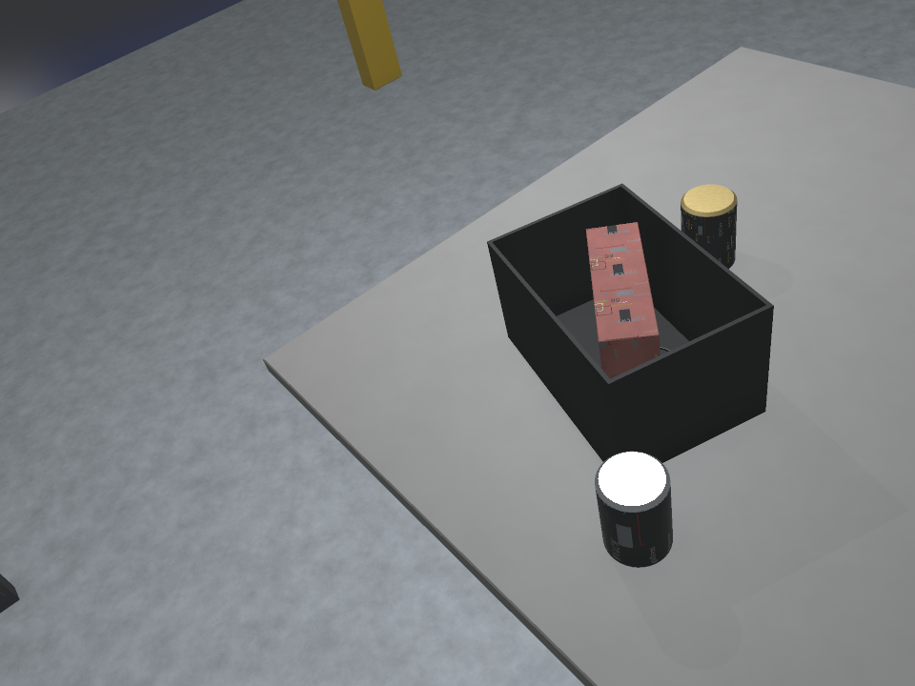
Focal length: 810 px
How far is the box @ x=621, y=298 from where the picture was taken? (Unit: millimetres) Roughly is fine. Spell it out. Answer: Nine hundred twenty-two millimetres
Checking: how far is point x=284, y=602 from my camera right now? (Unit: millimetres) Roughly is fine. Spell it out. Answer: One thousand eight hundred eighty-four millimetres
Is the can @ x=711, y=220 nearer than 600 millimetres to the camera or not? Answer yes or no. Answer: No
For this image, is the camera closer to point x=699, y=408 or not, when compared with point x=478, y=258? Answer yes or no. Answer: Yes
